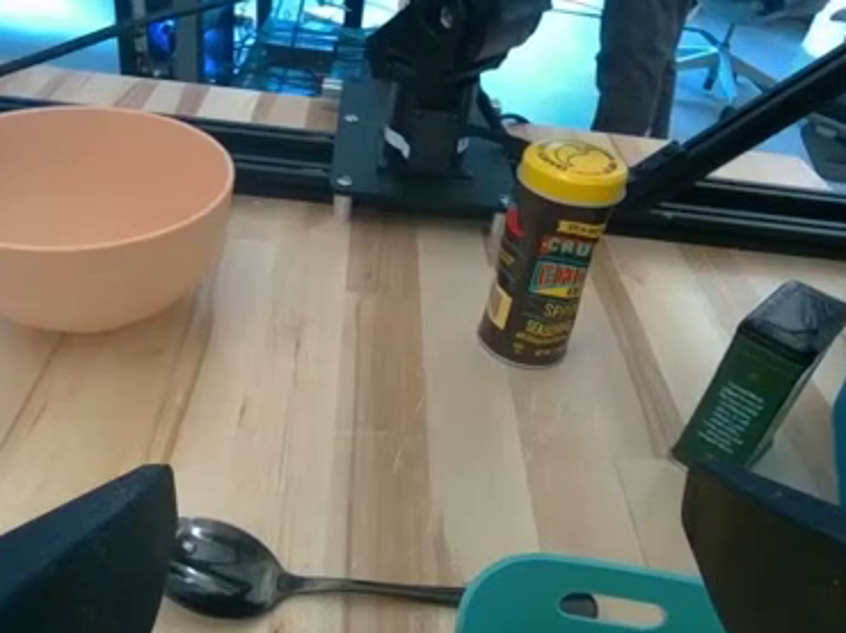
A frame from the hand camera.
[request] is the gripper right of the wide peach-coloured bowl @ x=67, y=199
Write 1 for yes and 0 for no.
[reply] 1
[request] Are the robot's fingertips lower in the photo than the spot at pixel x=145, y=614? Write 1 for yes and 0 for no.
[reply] 0
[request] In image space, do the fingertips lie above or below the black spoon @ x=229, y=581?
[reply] above
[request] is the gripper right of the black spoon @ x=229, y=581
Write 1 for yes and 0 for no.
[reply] 1
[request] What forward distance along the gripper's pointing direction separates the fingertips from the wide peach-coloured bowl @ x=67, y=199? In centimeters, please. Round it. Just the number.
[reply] 32
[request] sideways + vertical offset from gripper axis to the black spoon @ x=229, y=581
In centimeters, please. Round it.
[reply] left by 6; down by 10
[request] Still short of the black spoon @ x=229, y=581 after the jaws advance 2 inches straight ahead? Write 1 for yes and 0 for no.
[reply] 1
